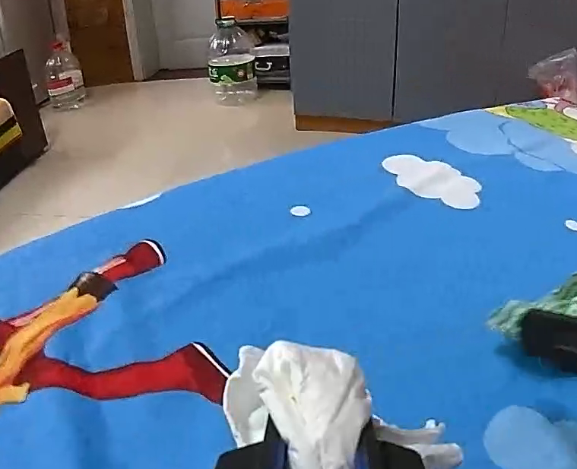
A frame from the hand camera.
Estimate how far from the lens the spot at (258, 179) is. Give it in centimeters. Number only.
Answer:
35.0
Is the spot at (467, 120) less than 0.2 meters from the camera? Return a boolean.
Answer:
False
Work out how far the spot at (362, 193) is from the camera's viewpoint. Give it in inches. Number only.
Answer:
12.8
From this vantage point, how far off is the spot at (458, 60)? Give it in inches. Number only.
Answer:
63.8
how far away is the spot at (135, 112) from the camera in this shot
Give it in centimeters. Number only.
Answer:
242.4
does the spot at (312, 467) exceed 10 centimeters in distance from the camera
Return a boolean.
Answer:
False
